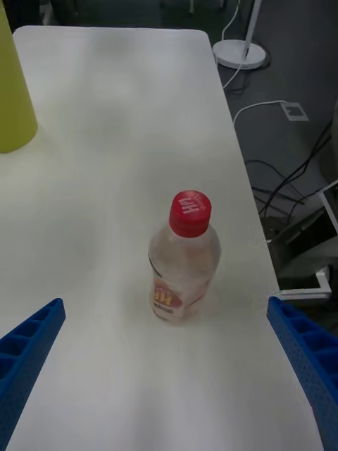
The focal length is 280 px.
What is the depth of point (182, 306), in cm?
29.7
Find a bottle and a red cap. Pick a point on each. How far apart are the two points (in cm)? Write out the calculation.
Bottle: pixel (183, 258), depth ~ 22.9 cm
Red cap: pixel (190, 213), depth ~ 20.2 cm
Difference in the image plane ~ 3.6 cm
Depth difference = 22.9 - 20.2 = 2.7 cm
Total distance = sqrt(difference in the image plane**2 + depth difference**2) = sqrt(3.6**2 + 2.7**2) = 4.5 cm
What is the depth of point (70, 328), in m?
0.355
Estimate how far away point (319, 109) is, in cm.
195.9
